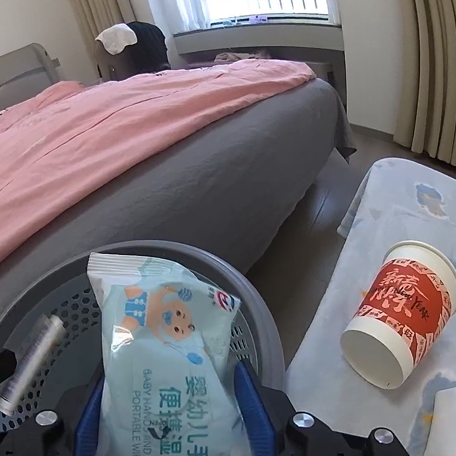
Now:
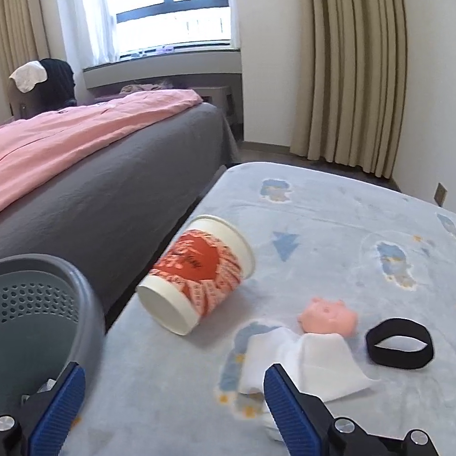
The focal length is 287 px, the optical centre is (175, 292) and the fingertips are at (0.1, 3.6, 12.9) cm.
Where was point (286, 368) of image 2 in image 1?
out of view
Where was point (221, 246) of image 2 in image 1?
[443, 291]
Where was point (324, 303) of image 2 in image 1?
out of view
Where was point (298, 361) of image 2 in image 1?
out of view
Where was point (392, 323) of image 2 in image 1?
out of view
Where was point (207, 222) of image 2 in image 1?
[426, 253]
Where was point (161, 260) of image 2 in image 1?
[374, 293]
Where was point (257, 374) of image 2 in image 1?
[452, 445]
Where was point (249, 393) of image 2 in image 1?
out of view
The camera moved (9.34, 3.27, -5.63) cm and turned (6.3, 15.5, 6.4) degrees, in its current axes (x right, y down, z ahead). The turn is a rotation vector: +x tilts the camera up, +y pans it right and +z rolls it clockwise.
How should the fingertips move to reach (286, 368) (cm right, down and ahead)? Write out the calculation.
Match in image 1: out of view, so can't triangulate
Estimated depth ≈ 17.2 cm
Right of the camera ≈ 7.2 cm
Down from the camera ≈ 5.0 cm
Offset = (right, down, depth) - fingertips = (7.2, 5.0, 17.2) - (0.1, 3.6, 12.9) = (7.1, 1.4, 4.3) cm
Between the fingers? no
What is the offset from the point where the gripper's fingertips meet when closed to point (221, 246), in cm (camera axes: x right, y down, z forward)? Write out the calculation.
Match in image 1: (443, 291)
Lens distortion: too large to triangulate
Estimated depth ≈ 21.4 cm
Right of the camera = (x - centre x) * depth / focal length = (221 - 175) * 21.4 / 287 = 3.4 cm
Down from the camera = (y - centre y) * depth / focal length = (246 - 292) * 21.4 / 287 = -3.4 cm
Offset = (right, down, depth) - fingertips = (3.4, -3.4, 21.4) - (0.1, 3.6, 12.9) = (3.3, -7.0, 8.5) cm
Between the fingers? no
